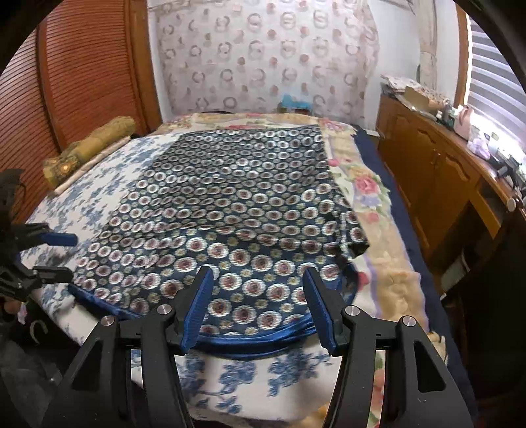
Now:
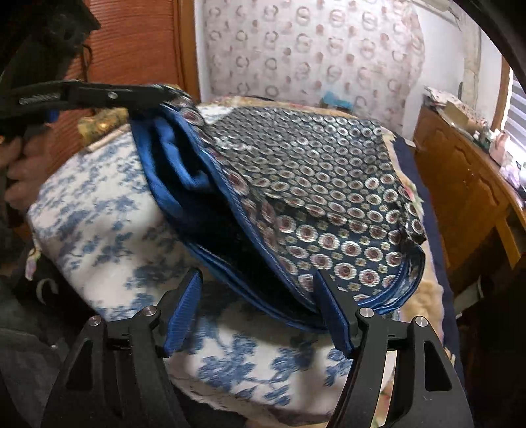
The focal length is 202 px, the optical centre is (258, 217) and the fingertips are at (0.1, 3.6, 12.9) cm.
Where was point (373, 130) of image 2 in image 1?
[313, 137]
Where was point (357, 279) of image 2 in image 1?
[290, 299]
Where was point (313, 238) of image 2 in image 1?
[247, 261]
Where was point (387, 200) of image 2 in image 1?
[323, 212]
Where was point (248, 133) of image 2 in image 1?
[191, 162]
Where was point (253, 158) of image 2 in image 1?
[194, 189]
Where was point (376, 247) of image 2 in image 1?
[311, 262]
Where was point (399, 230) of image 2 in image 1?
[336, 241]
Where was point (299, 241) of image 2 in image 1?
[233, 266]
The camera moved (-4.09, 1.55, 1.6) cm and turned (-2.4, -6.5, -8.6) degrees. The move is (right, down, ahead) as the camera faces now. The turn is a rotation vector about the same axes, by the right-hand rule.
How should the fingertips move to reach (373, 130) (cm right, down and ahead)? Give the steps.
Match in image 1: (313, 137)
Lens distortion: too large to triangulate
Depth by eye ~ 24.8 cm
Right of the camera ~ 17.3 cm
Down from the camera ~ -13.2 cm
From the fingertips = (right, down, depth) - fingertips = (17.3, -13.2, 24.8) - (0.1, 3.6, 12.9) = (17.2, -16.8, 11.9) cm
Between the fingers? no
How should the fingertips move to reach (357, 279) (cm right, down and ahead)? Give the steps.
Match in image 1: (290, 299)
Lens distortion: too large to triangulate
Depth by eye ~ 12.9 cm
Right of the camera ~ 7.2 cm
Down from the camera ~ 4.5 cm
From the fingertips = (right, down, depth) - fingertips = (7.2, 4.5, 12.9) - (0.1, 3.6, 12.9) = (7.1, 0.9, 0.0) cm
Between the fingers? no
